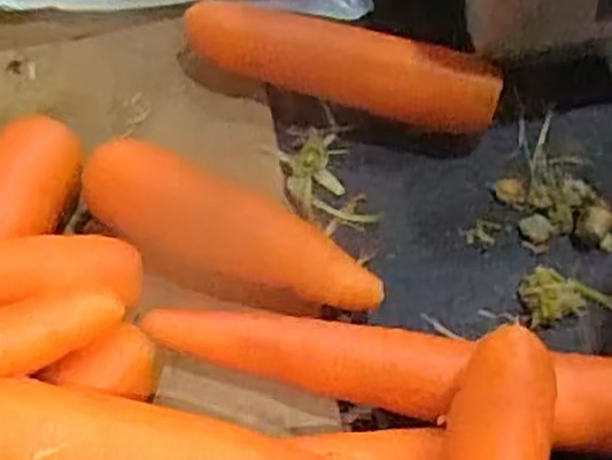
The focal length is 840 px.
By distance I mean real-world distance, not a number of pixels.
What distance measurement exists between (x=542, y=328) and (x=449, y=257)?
0.162 ft

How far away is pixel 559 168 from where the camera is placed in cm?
38.4

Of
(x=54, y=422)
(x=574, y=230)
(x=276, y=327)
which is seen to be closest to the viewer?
(x=54, y=422)

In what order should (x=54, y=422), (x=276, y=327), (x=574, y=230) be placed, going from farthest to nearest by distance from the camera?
(x=574, y=230) > (x=276, y=327) > (x=54, y=422)

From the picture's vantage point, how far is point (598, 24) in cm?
37.4

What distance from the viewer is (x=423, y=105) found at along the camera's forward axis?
1.236ft

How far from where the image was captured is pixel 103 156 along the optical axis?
13.69 inches

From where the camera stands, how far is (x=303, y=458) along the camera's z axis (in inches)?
11.35

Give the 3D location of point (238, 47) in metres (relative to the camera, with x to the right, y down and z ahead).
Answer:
(-0.031, -0.083, 0.384)

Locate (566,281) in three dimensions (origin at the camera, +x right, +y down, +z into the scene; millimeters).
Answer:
(109, 21, 356)

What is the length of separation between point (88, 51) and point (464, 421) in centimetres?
24.6

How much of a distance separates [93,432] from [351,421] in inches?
4.38

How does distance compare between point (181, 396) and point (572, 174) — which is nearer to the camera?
point (181, 396)

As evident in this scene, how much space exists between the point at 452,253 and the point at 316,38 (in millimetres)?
112

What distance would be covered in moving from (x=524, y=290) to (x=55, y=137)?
0.210 meters

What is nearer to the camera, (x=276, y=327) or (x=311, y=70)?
(x=276, y=327)

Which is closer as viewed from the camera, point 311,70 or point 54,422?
point 54,422

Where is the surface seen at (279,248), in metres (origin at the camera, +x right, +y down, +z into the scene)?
(-0.011, 0.008, 0.345)

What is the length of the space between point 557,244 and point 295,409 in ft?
0.440

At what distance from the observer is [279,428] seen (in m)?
0.341

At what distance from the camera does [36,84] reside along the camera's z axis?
1.299 feet

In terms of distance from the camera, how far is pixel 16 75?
15.64 inches

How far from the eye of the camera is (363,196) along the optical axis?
0.384 metres
